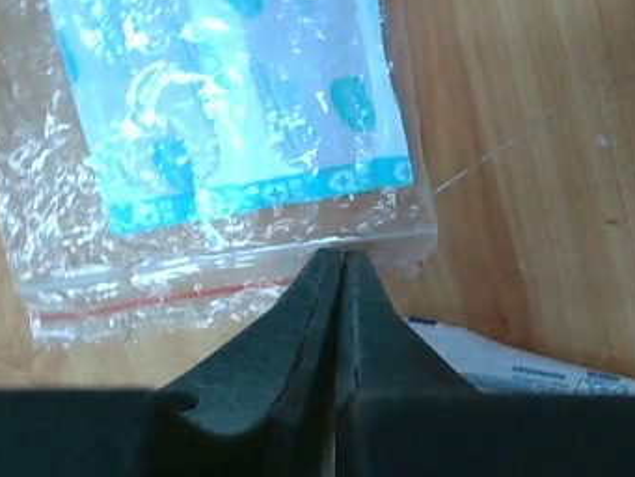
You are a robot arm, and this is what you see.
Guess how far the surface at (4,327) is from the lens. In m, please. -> 0.168 metres
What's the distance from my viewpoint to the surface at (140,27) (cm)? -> 14.3 centimetres
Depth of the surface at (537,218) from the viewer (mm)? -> 149 millimetres
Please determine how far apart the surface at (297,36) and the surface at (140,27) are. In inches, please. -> 1.2 inches
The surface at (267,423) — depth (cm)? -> 6.7 centimetres
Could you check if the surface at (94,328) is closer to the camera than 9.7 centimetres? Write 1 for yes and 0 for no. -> 0
